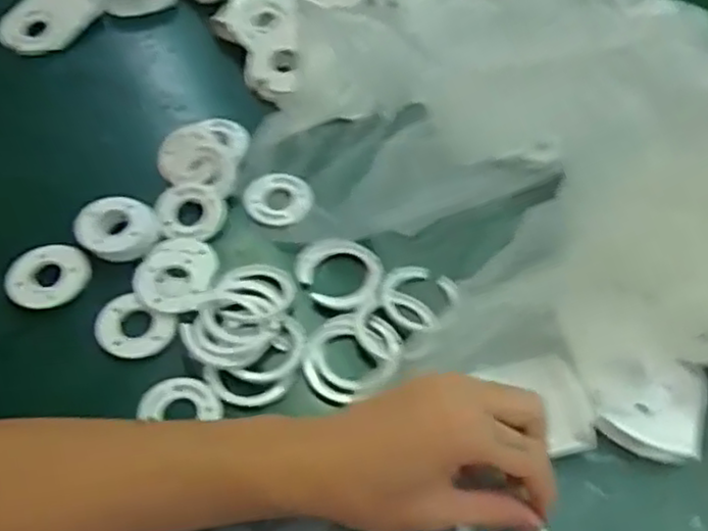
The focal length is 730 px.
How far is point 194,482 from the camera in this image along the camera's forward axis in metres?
0.342

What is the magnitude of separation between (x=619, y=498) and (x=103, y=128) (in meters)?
0.434

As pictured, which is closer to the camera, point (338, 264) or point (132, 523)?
point (132, 523)

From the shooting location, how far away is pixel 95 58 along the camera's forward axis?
0.571 m

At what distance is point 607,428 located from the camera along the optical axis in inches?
16.13

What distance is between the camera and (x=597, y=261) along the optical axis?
41.4cm

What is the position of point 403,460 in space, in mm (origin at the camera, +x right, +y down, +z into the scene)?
(23, 90, 338)

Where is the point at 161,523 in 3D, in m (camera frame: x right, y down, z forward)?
(-0.091, 0.122, 0.346)

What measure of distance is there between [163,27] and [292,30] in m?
0.123

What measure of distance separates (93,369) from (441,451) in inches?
8.45

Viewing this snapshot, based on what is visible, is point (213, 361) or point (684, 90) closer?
point (213, 361)

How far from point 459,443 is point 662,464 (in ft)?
0.488

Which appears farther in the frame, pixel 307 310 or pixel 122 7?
pixel 122 7

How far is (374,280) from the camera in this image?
1.531ft

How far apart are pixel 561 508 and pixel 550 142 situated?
0.250m

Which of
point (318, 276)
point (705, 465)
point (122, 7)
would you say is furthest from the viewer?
point (122, 7)

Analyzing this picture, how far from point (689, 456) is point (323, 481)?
21.4cm

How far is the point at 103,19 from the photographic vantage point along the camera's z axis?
600 mm

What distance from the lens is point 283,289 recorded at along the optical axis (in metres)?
0.461

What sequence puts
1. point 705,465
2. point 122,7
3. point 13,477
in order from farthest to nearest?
point 122,7, point 705,465, point 13,477

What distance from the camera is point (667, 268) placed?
16.39 inches

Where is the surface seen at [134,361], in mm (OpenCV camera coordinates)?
(-129, 56, 427)

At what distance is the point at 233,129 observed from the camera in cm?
52.5
